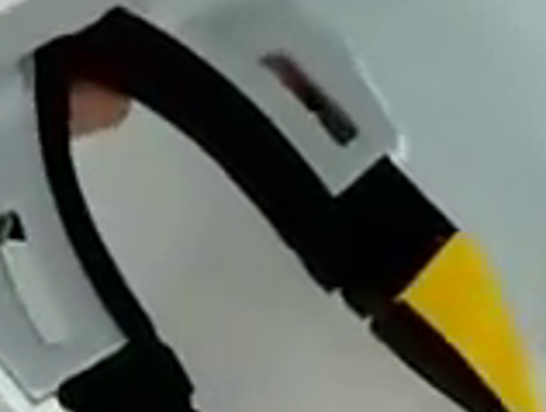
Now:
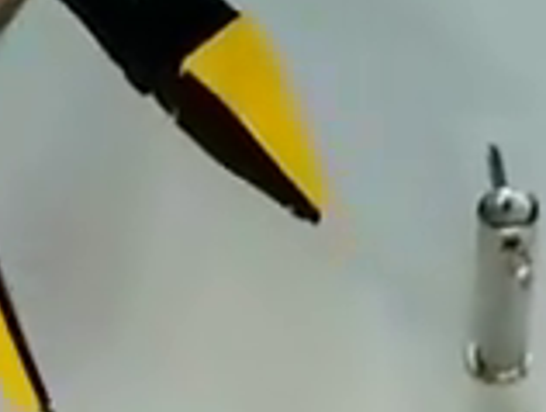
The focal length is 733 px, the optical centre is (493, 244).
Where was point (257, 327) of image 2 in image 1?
[334, 340]
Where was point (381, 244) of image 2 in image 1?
hidden
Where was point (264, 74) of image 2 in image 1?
moved
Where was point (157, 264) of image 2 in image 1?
[220, 278]
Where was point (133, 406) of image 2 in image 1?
out of view
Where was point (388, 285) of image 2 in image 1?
hidden
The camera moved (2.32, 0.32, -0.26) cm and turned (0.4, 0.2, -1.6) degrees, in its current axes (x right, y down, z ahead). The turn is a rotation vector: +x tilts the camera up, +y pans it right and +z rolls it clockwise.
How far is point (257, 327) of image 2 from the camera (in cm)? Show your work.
Same point in image 1: (334, 340)
Lens distortion: too large to triangulate
Estimated depth ~ 21.2 cm
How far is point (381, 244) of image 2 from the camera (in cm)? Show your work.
Same point in image 1: hidden, so can't triangulate
Estimated depth ~ 23.5 cm
